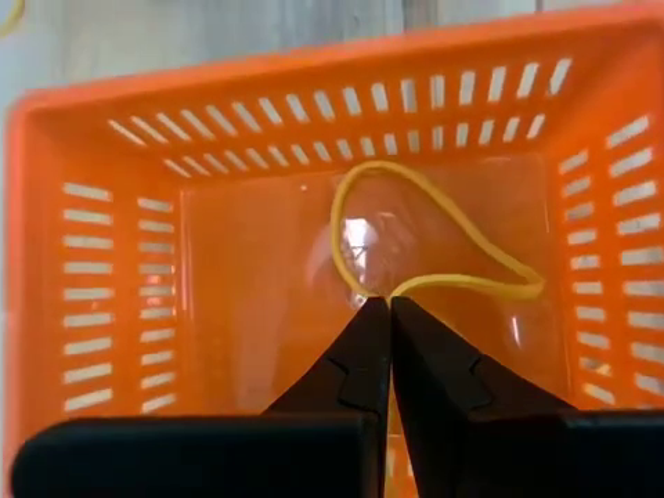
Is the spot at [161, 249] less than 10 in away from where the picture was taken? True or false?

True.

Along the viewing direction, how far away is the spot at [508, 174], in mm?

138 mm.

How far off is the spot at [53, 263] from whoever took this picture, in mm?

118 mm.

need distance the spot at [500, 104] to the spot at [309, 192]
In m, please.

0.066 m.

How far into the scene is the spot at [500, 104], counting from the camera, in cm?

11.3 cm.

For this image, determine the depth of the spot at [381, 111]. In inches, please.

4.6 in.

